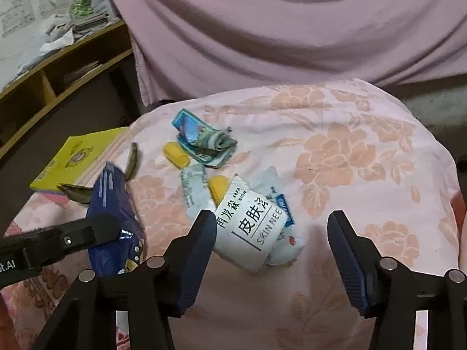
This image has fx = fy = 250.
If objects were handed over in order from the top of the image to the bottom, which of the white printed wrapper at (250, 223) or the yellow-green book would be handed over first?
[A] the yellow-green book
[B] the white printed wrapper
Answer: [A] the yellow-green book
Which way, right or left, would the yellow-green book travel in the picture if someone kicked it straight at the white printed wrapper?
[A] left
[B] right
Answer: [B] right
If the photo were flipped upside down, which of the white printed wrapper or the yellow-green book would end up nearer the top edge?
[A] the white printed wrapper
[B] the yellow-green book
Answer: [A] the white printed wrapper
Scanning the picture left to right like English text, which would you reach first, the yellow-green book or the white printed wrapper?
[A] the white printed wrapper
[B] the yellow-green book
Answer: [B] the yellow-green book
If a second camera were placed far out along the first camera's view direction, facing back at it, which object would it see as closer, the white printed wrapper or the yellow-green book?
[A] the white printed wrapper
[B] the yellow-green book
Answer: [B] the yellow-green book
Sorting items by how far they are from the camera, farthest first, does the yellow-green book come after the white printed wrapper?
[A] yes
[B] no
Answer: [B] no
